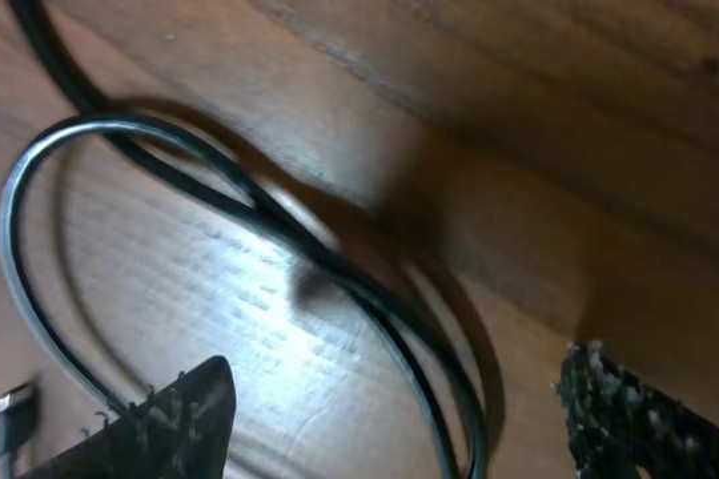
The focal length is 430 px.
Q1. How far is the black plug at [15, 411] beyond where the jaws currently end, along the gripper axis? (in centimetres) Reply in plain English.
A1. In the pointing direction, the distance still to close between the jaws and the black plug at [15, 411] is 3.5cm.

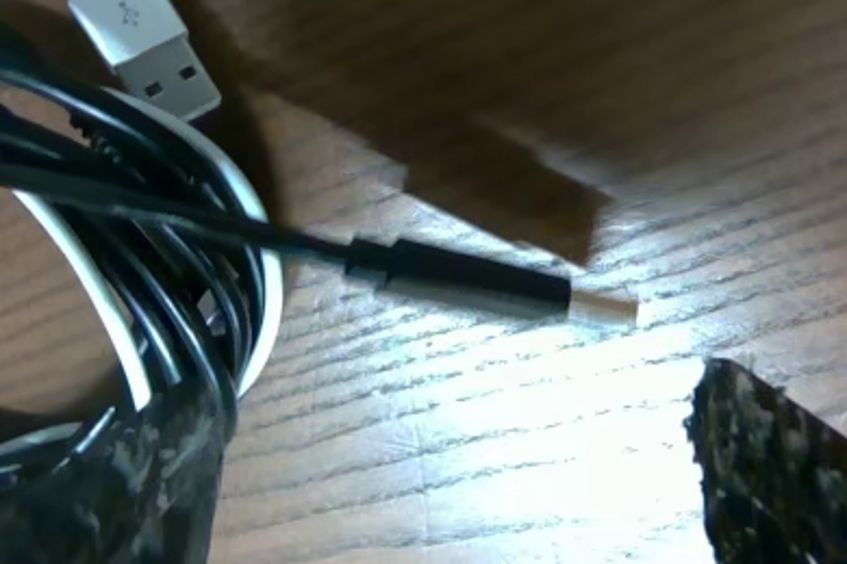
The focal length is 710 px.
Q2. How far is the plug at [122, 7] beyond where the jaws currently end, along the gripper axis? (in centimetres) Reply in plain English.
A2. In the pointing direction, the distance still to close between the jaws and the plug at [122, 7] is 4.3cm.

